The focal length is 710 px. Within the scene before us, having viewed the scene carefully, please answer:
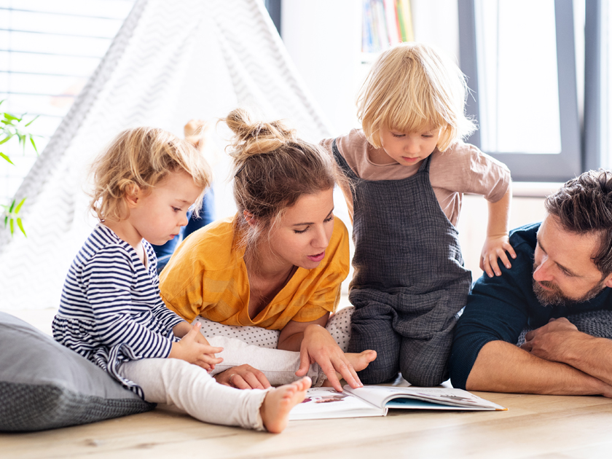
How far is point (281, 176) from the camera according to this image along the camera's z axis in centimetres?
141

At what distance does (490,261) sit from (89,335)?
0.86 m

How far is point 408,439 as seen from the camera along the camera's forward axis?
1.10m

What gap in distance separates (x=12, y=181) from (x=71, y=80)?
0.51 meters

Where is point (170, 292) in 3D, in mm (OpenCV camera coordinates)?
(-276, 129, 1461)

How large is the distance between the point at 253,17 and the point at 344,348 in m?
1.67

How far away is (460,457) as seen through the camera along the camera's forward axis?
102cm

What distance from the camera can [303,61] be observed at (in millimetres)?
3260

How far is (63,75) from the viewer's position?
10.3 feet

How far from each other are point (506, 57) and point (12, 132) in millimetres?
2159

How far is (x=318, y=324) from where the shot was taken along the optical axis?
1.60m

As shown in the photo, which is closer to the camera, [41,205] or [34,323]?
[34,323]

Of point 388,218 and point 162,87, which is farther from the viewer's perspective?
point 162,87

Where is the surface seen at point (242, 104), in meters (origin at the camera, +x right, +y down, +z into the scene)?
(-0.19, -0.37, 2.11)

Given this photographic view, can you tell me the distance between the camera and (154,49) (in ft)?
9.07

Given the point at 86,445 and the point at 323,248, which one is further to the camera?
the point at 323,248

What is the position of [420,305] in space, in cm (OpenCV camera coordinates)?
(26, 17, 159)

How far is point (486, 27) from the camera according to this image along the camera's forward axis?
3.33 m

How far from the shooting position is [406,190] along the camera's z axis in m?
1.61

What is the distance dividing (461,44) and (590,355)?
2.31 meters

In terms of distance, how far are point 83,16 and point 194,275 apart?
2.10 m

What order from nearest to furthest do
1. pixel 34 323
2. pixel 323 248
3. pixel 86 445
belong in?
pixel 86 445
pixel 323 248
pixel 34 323

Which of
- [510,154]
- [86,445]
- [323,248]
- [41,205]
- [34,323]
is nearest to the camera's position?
[86,445]
